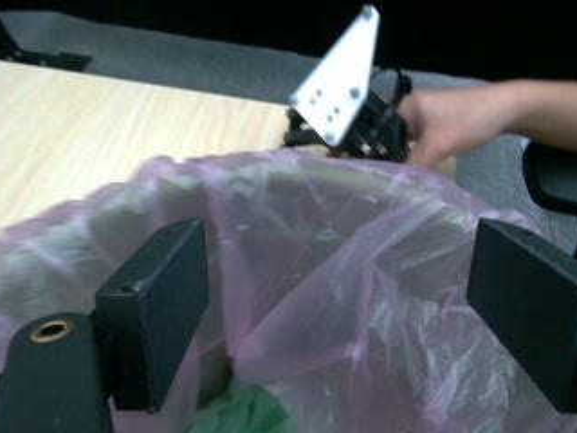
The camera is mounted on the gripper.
**Is the distance from the camera to the point at (338, 76) smaller than the distance from the camera to pixel (42, 136)? Answer yes or no.**
yes

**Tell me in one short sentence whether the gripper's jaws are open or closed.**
The gripper's jaws are open.

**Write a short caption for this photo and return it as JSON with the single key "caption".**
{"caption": "A view past dark gripper jaws into a bin with a translucent pink liner, with a hand holding a device behind it"}

**depth of pixel (118, 168)**
around 397 millimeters

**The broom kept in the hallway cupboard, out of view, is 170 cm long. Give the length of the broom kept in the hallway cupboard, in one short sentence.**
The broom is 170 cm long.

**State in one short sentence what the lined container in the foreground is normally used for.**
It is normally used for collecting rubbish.

**Camera-wise, pixel (125, 343) or pixel (372, 147), which is closer?**
pixel (125, 343)

**How far apart, point to point, are pixel (42, 136) and pixel (529, 159)?**
around 482 millimeters

